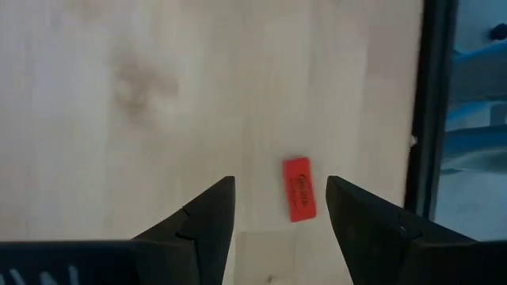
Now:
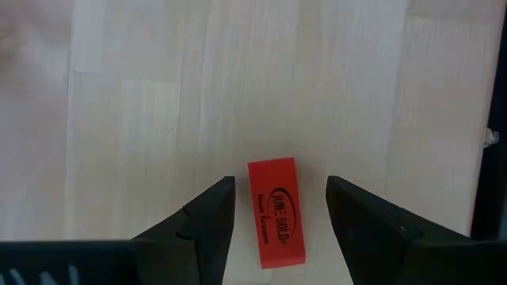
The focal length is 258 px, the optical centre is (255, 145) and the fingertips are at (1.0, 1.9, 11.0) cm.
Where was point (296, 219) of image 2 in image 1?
[311, 192]
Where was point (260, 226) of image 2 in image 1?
[291, 196]
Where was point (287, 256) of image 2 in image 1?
[307, 214]
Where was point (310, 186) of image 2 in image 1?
[317, 172]
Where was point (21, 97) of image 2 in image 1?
[149, 129]
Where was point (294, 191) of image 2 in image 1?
[309, 176]
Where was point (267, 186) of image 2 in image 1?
[294, 173]
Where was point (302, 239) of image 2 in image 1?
[314, 203]
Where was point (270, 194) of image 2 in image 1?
[296, 177]
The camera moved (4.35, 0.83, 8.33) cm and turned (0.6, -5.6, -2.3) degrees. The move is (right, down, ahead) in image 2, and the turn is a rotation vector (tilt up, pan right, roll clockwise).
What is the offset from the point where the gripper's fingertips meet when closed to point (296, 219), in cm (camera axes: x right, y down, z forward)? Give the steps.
Match in image 1: (311, 192)
Lens distortion: small
Without the rotation = (311, 192) rotated by (-0.6, 5.6, 2.3) degrees = (336, 199)
Parallax in x = 336 - 296 = 40 px
Pixels from centre = 336 - 255 = 81 px
Depth = (focal length · move right - pixels from centre · move ahead) / parallax = (258 · 4.35 - 81 · 8.33) / 40 = (1122.3 - 674.73) / 40 = 447.57 / 40 = 11.2 cm
Right of the camera = (x - centre x) · depth / focal length = (296 - 255) · 11.2 / 258 = 1.8 cm
Down from the camera = (y - centre y) · depth / focal length = (219 - 145) · 11.2 / 258 = 3.2 cm
Offset = (right, down, depth) - fingertips = (1.8, 3.2, 11.2) - (1.0, 1.9, 11.0) = (0.8, 1.3, 0.2) cm
Between the fingers? maybe
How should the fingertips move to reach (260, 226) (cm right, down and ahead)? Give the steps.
Match in image 1: (291, 196)
Lens distortion: small
Without the rotation = (291, 196) rotated by (-0.6, 5.6, 2.3) degrees = (315, 202)
Parallax in x = 315 - 260 = 55 px
Pixels from centre = 315 - 255 = 60 px
Depth = (focal length · move right - pixels from centre · move ahead) / parallax = (258 · 4.35 - 60 · 8.33) / 55 = (1122.3 - 499.8) / 55 = 622.5 / 55 = 11.3 cm
Right of the camera = (x - centre x) · depth / focal length = (260 - 255) · 11.3 / 258 = 0.2 cm
Down from the camera = (y - centre y) · depth / focal length = (226 - 145) · 11.3 / 258 = 3.5 cm
Offset = (right, down, depth) - fingertips = (0.2, 3.5, 11.3) - (1.0, 1.9, 11.0) = (-0.8, 1.6, 0.3) cm
Between the fingers? maybe
